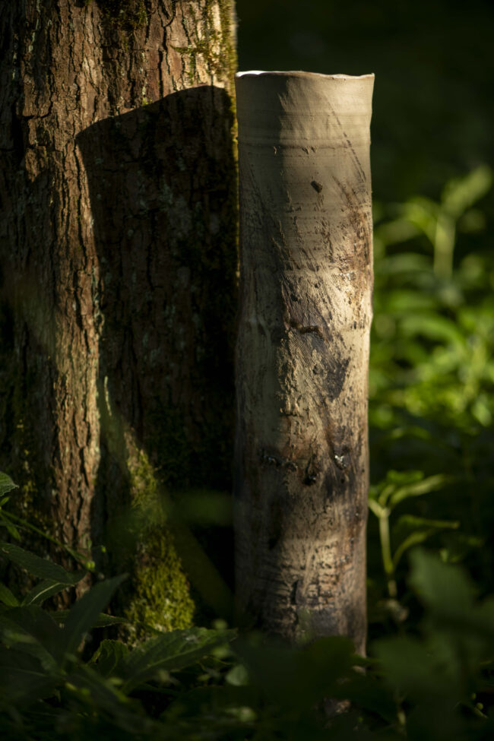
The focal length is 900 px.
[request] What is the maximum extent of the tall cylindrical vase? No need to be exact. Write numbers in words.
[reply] Seventeen inches
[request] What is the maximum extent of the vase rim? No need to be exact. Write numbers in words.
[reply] Four inches
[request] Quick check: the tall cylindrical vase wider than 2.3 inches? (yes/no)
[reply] Yes
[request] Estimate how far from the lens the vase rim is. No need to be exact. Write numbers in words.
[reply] Twenty-six inches
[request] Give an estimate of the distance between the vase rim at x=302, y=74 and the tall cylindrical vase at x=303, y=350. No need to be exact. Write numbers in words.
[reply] Eight inches
